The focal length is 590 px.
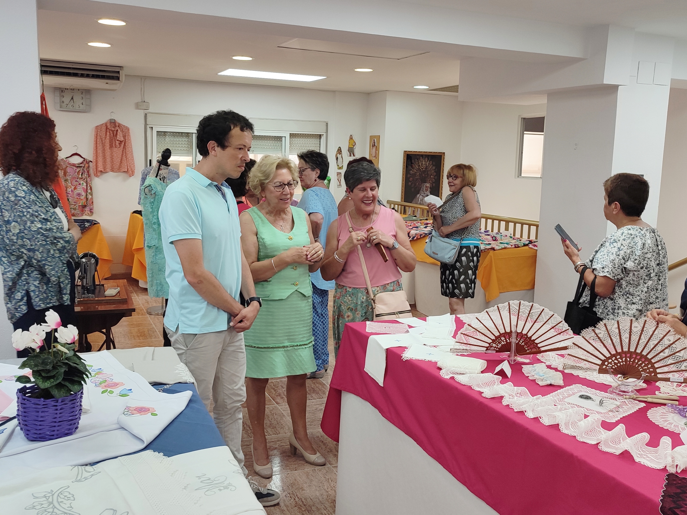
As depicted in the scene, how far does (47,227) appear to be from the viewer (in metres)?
2.63

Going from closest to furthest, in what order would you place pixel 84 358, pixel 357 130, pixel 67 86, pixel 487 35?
pixel 84 358, pixel 487 35, pixel 67 86, pixel 357 130

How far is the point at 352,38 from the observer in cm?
394

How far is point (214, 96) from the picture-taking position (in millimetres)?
9154

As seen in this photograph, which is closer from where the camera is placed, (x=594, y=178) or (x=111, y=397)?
(x=111, y=397)

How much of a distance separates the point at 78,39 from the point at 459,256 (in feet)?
13.9

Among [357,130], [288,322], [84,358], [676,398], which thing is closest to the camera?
[676,398]

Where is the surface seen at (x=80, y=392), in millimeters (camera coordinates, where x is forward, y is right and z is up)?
(1512, -659, -340)

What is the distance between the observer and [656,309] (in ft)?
7.43

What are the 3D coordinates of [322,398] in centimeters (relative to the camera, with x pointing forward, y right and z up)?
(403, -14, -97)

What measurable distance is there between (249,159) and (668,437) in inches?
72.4

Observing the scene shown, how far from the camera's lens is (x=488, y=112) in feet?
32.1

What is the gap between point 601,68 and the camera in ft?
14.4

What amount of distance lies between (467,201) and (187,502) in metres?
4.22

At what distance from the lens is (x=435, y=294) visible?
6.24m

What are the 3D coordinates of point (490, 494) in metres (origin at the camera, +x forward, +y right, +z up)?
(1.64, 0.42, -0.67)

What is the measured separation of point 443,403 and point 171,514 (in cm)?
96

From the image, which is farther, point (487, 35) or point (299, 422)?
point (487, 35)

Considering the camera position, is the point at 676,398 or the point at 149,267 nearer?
the point at 676,398

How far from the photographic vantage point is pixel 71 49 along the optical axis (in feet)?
21.4

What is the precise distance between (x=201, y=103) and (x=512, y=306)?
7.93 meters

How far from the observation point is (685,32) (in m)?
4.57

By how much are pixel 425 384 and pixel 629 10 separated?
3.30 meters
